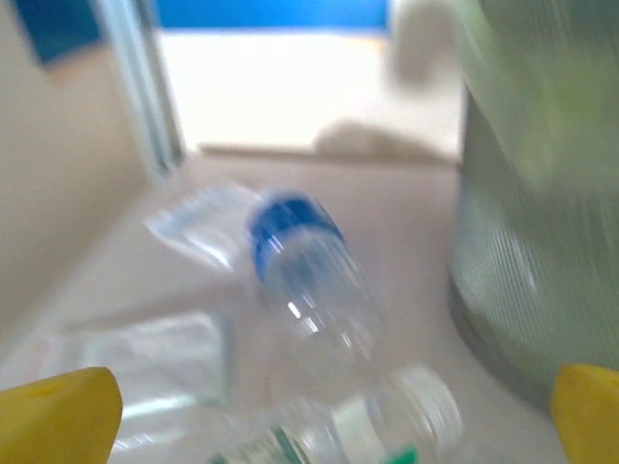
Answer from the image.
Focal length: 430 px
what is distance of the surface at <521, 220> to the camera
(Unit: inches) 7.7
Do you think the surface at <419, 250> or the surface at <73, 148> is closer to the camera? surface at <419, 250>
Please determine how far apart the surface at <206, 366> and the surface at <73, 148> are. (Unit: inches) 10.7
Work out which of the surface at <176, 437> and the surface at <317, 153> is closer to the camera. surface at <176, 437>
